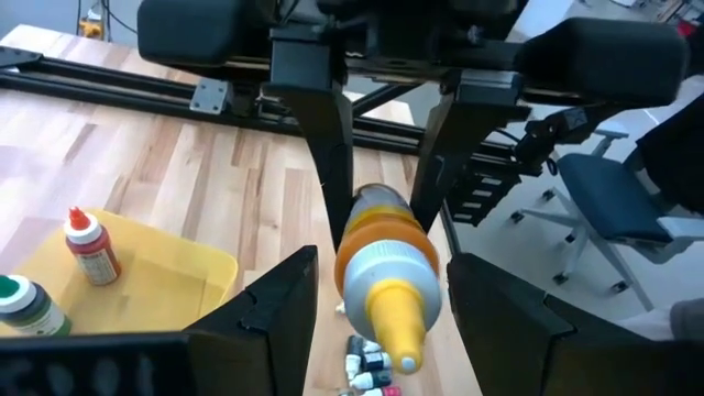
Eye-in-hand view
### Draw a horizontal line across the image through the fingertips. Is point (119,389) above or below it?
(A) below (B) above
A

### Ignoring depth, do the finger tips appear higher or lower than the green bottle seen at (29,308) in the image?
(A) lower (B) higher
B

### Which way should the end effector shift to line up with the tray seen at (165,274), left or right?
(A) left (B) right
A

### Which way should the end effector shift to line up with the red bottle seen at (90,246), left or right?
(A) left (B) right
A

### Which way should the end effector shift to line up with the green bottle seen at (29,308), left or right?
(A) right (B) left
B

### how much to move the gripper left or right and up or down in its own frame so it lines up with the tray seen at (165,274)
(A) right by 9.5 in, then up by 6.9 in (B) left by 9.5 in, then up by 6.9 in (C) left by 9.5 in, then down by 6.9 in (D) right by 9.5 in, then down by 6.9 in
C

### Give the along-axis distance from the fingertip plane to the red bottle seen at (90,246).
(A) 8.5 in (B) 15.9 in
A

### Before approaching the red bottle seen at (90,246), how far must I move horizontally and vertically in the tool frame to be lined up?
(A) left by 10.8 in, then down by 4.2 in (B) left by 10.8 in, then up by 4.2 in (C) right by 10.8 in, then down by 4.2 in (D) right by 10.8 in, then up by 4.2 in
A

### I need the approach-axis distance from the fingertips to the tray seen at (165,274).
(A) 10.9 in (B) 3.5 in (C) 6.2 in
A

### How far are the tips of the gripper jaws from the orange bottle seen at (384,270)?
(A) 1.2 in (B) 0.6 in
B

